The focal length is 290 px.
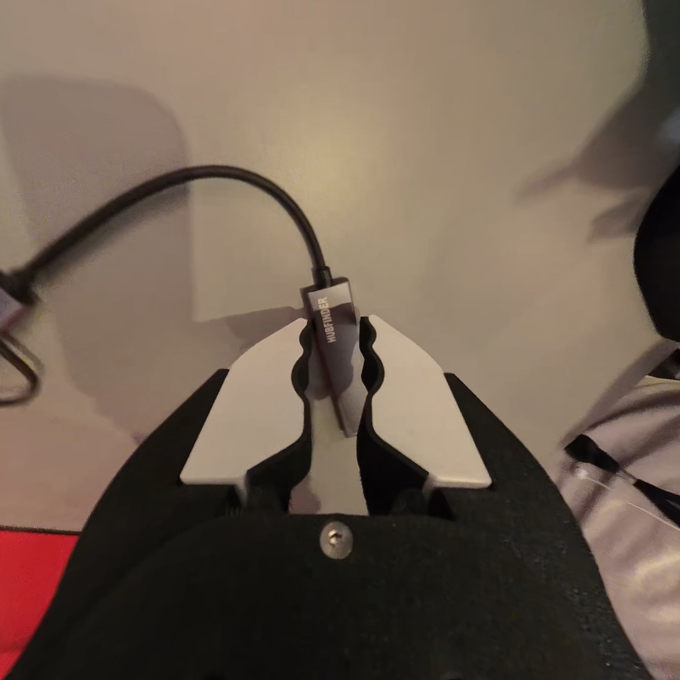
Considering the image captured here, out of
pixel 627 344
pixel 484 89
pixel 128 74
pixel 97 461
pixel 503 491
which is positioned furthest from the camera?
pixel 627 344

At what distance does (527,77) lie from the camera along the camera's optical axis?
120 mm

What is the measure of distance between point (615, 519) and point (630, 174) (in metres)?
0.315

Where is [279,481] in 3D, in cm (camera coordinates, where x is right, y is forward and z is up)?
(-1.5, 6.9, -3.5)

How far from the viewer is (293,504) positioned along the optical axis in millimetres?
212

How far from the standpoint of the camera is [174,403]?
14.4 cm

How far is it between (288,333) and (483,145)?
12.1 centimetres

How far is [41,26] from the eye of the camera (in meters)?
0.078

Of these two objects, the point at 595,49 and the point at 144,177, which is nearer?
the point at 144,177

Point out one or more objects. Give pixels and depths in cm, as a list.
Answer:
- red bin (33, 574): 14.0 cm
- dark grey USB hub (338, 368): 16.1 cm
- beige table (423, 128): 11.8 cm

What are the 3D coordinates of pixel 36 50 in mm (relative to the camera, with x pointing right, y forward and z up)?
(-85, 79, 81)

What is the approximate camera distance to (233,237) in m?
0.116

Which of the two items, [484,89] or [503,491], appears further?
[484,89]

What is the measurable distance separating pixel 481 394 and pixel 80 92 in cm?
25.3

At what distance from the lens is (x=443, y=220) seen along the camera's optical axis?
0.459 feet

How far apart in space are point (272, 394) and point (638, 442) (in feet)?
1.271

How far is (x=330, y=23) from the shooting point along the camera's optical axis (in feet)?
0.311

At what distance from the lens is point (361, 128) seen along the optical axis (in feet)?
0.365
